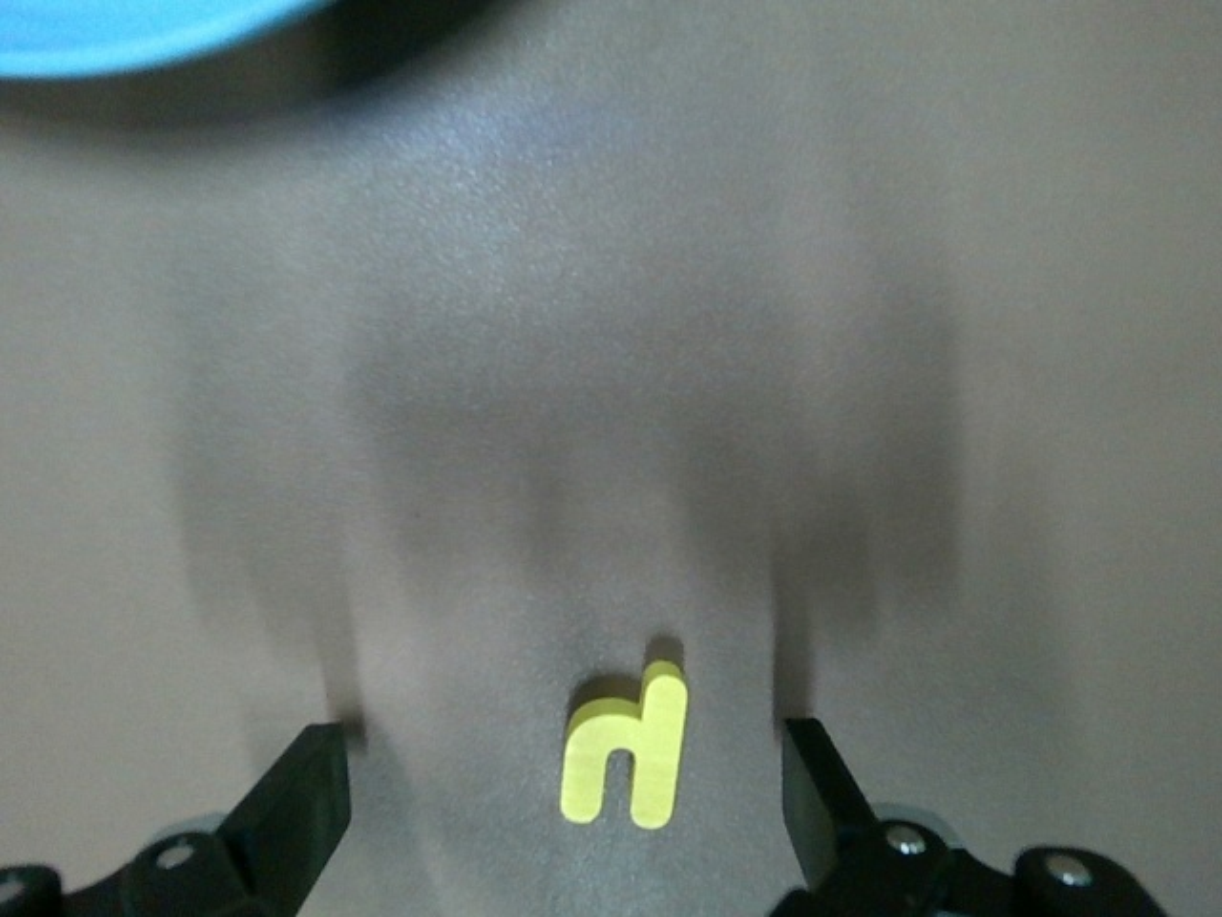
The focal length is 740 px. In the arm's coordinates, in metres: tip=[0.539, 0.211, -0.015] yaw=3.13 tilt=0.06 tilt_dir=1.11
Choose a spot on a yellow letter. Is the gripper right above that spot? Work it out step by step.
Yellow letter: pixel (608, 725)
Spot straight below the gripper: (566, 730)
Error right in the image ≈ 0.010 m
Error up in the image ≈ 0.009 m
Image right, in the arm's axes = (cos(yaw), sin(yaw)) = (cos(3.13), sin(3.13)) = (-1.000, 0.012)
Image up, in the arm's axes = (-sin(yaw), cos(yaw)) = (-0.012, -1.000)
Move = error right · image right + error up · image up = 0.010 · (-1.000, 0.012) + 0.009 · (-0.012, -1.000) = (-0.010, -0.009) m
Target = tip + move = (0.539, 0.211) + (-0.010, -0.009) = (0.529, 0.202) m
Distance to move = √((-0.010)² + (-0.009)²) = 0.013 m
Lined up (within 0.02 m)? 0.013 < 0.02, so yes
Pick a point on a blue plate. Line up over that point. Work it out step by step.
Blue plate: pixel (48, 37)
Spot straight below the gripper: (566, 730)
Error right in the image ≈ -0.074 m
Error up in the image ≈ 0.131 m
Image right, in the arm's axes = (cos(yaw), sin(yaw)) = (cos(3.13), sin(3.13)) = (-1.000, 0.012)
Image up, in the arm's axes = (-sin(yaw), cos(yaw)) = (-0.012, -1.000)
Move = error right · image right + error up · image up = -0.074 · (-1.000, 0.012) + 0.131 · (-0.012, -1.000) = (0.072, -0.132) m
Target = tip + move = (0.539, 0.211) + (0.072, -0.132) = (0.611, 0.079) m
Distance to move = √(0.072² + (-0.132)²) = 0.150 m
Already lined up (within 0.02 m)? 0.150 ≥ 0.02, so no
